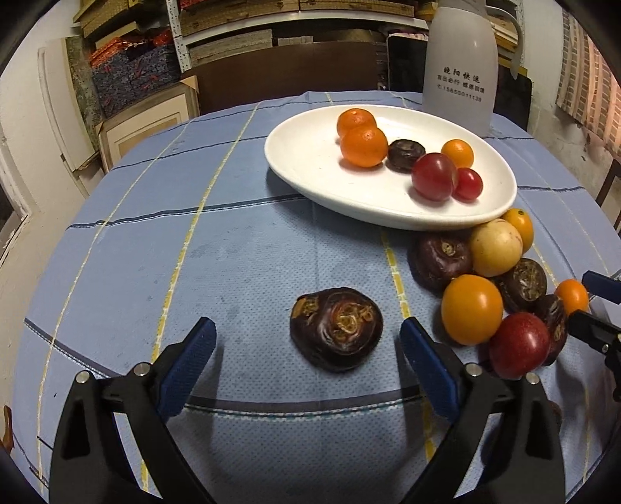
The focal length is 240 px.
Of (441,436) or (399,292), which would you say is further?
(399,292)

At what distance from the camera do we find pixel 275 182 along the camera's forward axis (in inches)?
8.91

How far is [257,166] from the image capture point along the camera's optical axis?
0.254 meters

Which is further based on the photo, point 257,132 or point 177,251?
point 257,132

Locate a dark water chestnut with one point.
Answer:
(336, 330)

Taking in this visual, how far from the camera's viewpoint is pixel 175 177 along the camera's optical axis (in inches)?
10.60

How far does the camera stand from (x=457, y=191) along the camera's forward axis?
0.175 m

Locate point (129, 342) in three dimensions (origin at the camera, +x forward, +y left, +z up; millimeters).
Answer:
(128, 128, -63)

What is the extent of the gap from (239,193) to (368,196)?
0.400 ft

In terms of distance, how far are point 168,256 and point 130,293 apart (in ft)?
0.153

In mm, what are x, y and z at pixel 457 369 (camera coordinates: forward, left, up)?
(66, -54, -41)

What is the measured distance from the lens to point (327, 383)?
0.109m

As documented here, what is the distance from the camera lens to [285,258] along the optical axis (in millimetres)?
164

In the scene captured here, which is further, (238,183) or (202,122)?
(202,122)

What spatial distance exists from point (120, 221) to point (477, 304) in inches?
13.36

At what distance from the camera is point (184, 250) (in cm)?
18.0

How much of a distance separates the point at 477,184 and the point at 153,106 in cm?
126.9

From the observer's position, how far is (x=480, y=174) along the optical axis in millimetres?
201
